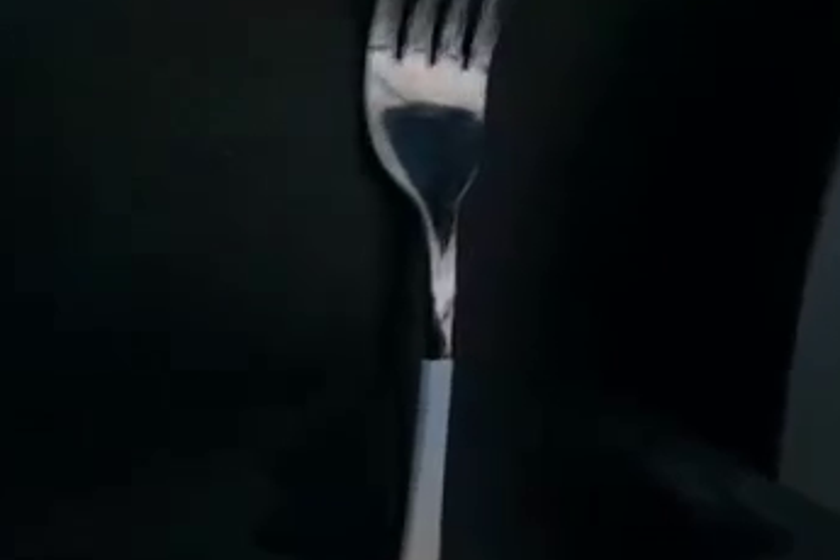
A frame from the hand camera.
By how much should the gripper move forward to bring its tips level with the fork at column 429, row 47? Use centimetres. Number only.
=> 2.6
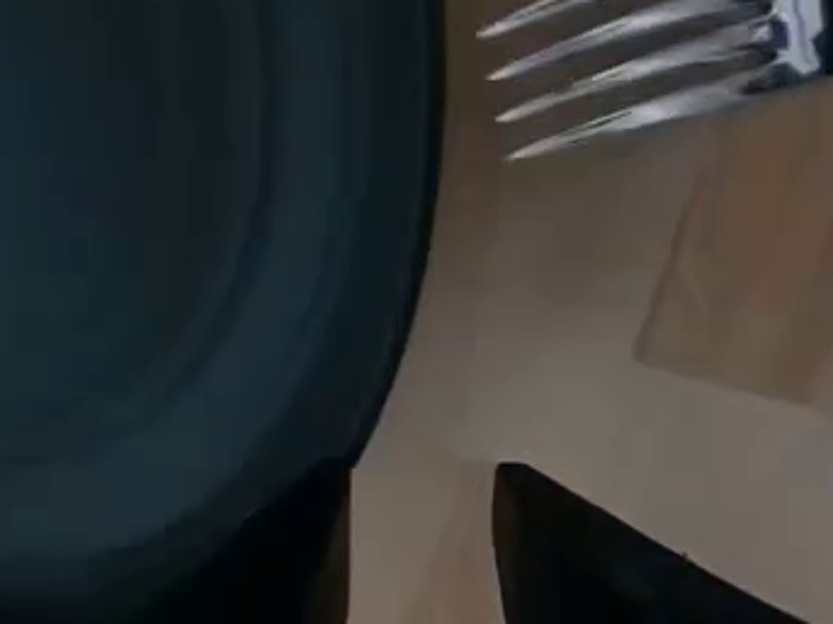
By how much should the gripper move forward to bring its tips level with the fork at column 800, row 1? Use centimetres. Number only.
=> 1.2
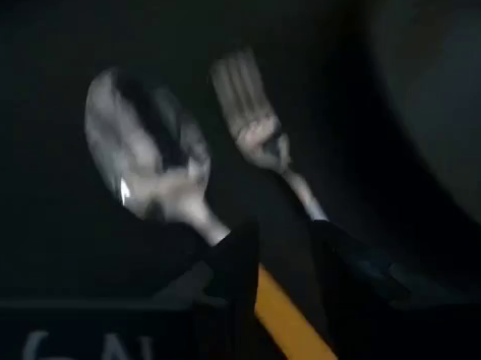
By how much should the gripper move forward to bring its tips level with the fork at column 258, row 134? Use centimetres. Number only.
=> 6.8
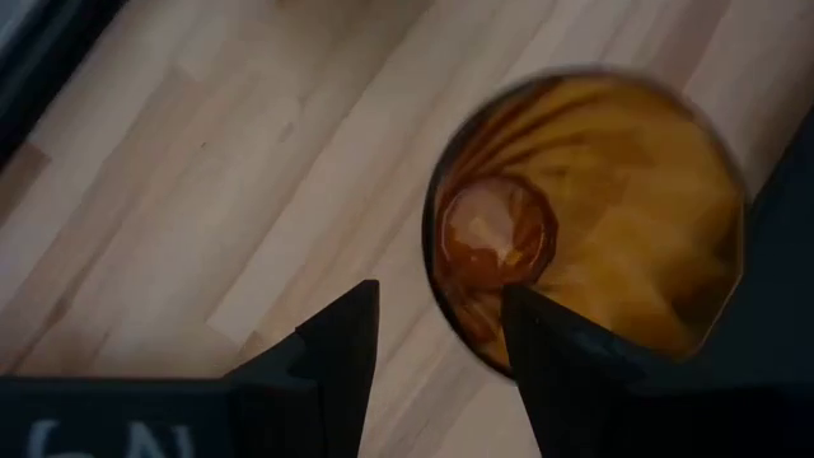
By how much should the gripper move forward to bring its tips level with the amber cup at column 583, row 205? Use centimetres. Number only.
=> 11.4
